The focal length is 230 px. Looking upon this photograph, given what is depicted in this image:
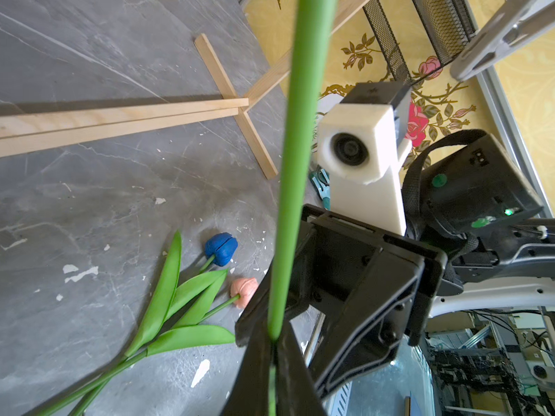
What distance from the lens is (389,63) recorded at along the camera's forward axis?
575 mm

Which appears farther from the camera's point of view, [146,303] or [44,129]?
[146,303]

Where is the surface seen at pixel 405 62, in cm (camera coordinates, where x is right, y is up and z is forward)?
(31.1, 33.2, 57.0)

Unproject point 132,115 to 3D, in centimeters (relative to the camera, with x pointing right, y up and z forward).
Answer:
(-14.7, 8.8, 22.7)

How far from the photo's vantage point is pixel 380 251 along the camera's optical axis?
5.40 inches

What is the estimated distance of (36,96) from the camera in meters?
0.205

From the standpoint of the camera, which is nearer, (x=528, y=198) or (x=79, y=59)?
(x=528, y=198)

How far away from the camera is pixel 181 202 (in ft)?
0.956

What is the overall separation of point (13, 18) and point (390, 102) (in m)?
0.346

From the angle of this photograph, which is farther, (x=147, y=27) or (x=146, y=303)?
(x=147, y=27)

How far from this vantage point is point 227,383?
26.9 cm

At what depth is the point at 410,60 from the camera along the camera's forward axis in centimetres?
56.5

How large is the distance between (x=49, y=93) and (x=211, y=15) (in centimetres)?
40.7

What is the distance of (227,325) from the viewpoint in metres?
0.292

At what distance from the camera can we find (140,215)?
0.247 meters

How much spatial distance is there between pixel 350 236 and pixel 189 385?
0.220m

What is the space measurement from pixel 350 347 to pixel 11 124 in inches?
9.93

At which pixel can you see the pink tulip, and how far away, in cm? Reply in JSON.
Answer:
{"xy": [245, 290], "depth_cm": 29.9}
